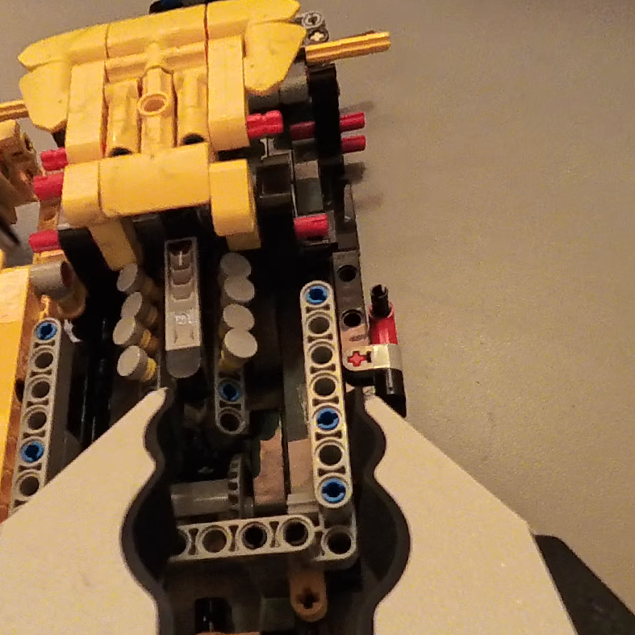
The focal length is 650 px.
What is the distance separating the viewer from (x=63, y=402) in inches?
5.63

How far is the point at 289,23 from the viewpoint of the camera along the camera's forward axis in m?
0.171

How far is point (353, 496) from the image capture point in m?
0.129

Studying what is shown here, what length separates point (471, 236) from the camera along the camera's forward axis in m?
0.213

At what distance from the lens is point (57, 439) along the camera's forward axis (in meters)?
0.136

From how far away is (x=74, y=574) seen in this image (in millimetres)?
78

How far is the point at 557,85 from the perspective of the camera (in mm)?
246

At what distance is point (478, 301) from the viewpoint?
0.199m
